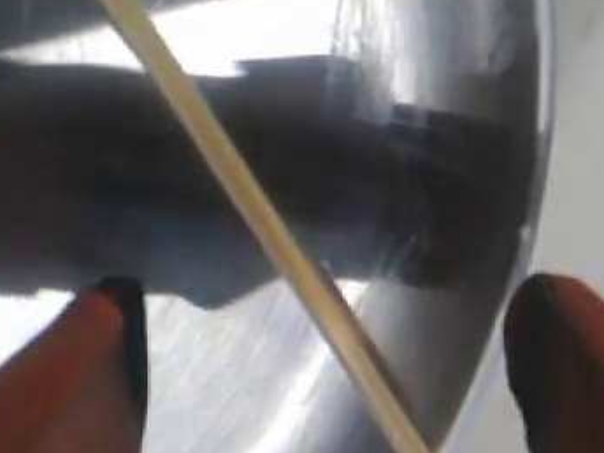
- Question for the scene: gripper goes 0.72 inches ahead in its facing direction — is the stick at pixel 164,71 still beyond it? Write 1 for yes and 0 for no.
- 1
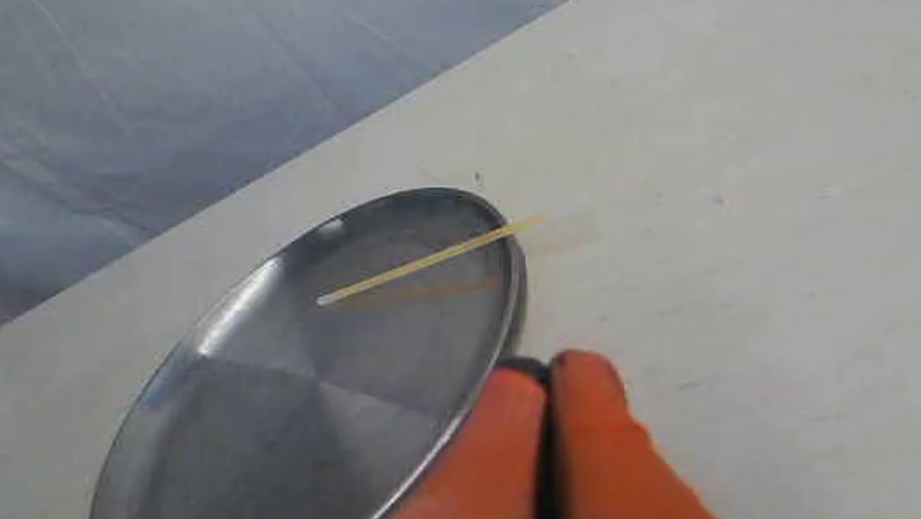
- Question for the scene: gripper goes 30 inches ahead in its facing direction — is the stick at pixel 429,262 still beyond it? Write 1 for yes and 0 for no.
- 0
